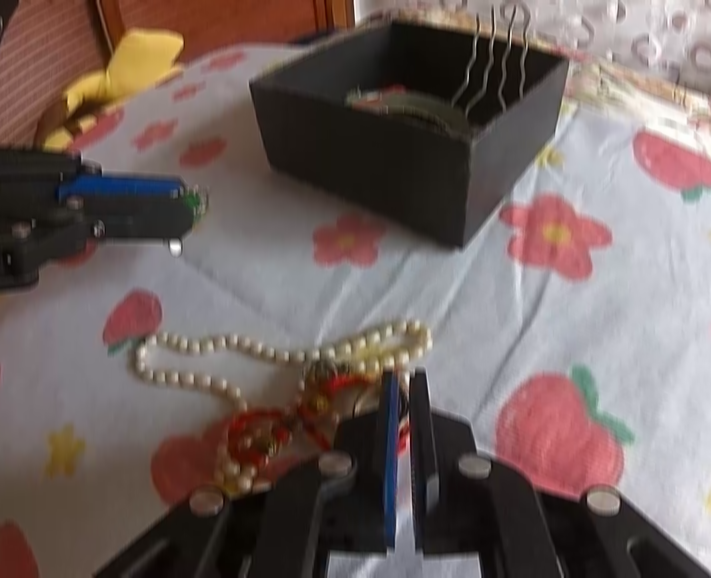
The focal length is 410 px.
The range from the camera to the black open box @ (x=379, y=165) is 0.17 m.
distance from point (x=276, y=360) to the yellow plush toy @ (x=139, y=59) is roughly 0.66 m
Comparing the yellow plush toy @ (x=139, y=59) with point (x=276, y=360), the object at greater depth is the yellow plush toy @ (x=139, y=59).
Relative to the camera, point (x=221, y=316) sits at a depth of 0.17 m.
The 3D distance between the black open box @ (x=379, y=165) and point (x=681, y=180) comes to 0.20 m.
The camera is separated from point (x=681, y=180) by 0.19 m.
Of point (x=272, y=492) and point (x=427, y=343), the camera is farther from point (x=427, y=343).
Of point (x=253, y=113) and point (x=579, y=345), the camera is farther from point (x=253, y=113).
